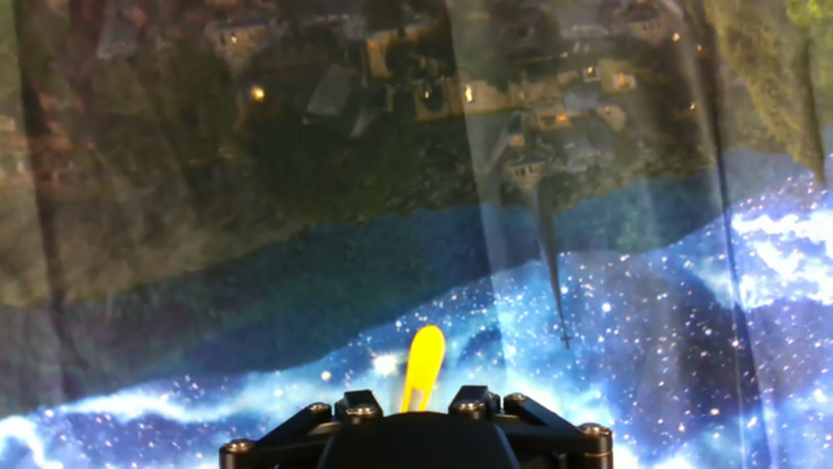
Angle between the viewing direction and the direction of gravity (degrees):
6°
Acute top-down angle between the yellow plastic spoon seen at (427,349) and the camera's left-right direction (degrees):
81°
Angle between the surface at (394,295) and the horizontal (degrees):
0°
